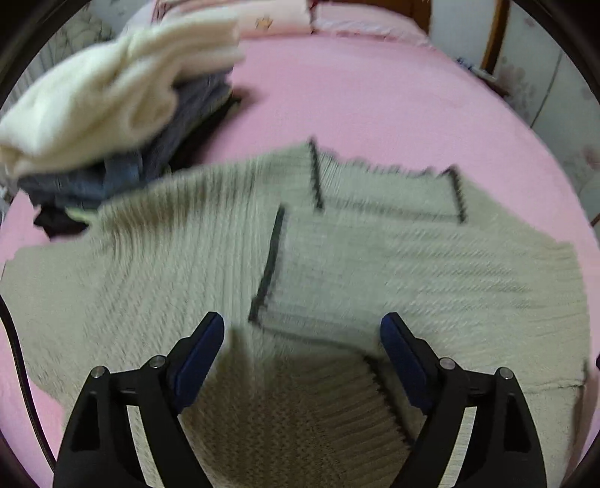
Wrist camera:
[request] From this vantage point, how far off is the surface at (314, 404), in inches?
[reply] I'd say 4.4 inches.
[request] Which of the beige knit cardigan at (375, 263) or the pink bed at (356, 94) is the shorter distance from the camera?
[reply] Pretty sure it's the beige knit cardigan.
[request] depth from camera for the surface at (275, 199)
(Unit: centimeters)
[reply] 17.3 centimeters, roughly.
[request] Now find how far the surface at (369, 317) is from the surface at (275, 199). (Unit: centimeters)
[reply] Just about 10.9 centimeters.
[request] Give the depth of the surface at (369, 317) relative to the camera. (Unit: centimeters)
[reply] It's roughly 13.5 centimeters from the lens.
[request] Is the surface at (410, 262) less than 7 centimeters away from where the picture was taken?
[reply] no
